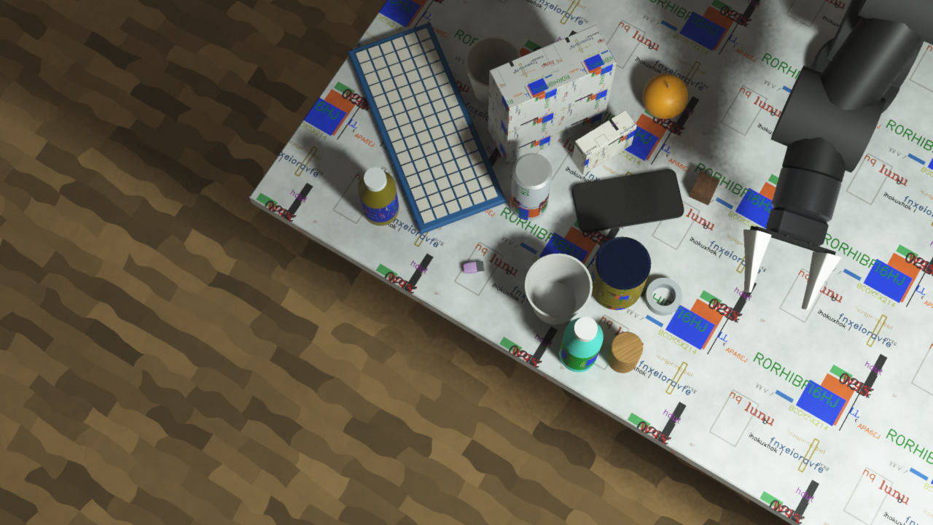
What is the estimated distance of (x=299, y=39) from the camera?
10.039 ft

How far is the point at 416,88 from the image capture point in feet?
6.711

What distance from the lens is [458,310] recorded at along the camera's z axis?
1964mm

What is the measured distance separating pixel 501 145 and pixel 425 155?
111mm

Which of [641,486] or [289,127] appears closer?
[641,486]

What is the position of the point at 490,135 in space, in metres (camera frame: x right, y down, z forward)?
(0.035, -0.183, 2.041)

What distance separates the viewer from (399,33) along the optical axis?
2.077m

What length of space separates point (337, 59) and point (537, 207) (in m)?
1.214

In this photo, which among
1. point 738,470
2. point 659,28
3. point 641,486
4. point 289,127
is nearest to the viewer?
point 738,470

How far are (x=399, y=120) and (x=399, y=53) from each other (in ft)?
0.348

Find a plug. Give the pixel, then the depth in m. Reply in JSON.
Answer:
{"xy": [473, 267], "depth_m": 1.972}

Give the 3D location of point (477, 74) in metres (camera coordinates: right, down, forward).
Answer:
(0.015, -0.274, 2.050)

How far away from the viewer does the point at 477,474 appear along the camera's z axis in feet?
9.112

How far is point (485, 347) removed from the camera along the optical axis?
2.853 metres

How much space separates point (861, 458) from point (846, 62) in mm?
559

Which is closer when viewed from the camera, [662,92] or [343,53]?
[662,92]

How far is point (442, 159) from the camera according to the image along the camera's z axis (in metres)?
2.013

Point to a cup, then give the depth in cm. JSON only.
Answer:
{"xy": [488, 60], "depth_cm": 203.8}

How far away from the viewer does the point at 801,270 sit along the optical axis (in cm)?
197.8
